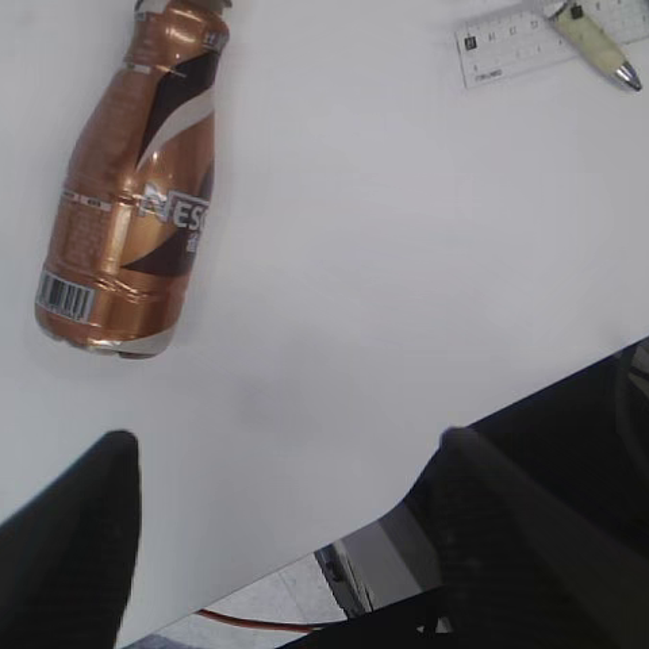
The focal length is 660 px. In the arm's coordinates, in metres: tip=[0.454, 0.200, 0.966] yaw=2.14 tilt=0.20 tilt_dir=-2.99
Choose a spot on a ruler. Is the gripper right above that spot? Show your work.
Ruler: at (505, 43)
Going straight down, the gripper lands at: (249, 291)
Error right in the image ≈ 0.115 m
Error up in the image ≈ 0.113 m
Image right, in the arm's axes = (cos(yaw), sin(yaw)) = (cos(2.14), sin(2.14)) = (-0.539, 0.842)
Image up, in the arm's axes = (-sin(yaw), cos(yaw)) = (-0.842, -0.539)
Move = error right × image right + error up × image up = 0.115 × (-0.539, 0.842) + 0.113 × (-0.842, -0.539) = (-0.157, 0.036) m
New position = tip + move = (0.454, 0.200) + (-0.157, 0.036) = (0.297, 0.236) m
Length of the move = √((-0.157)² + 0.036²) = 0.161 m
Lined up (within 0.02 m)? 0.161 ≥ 0.02, so no
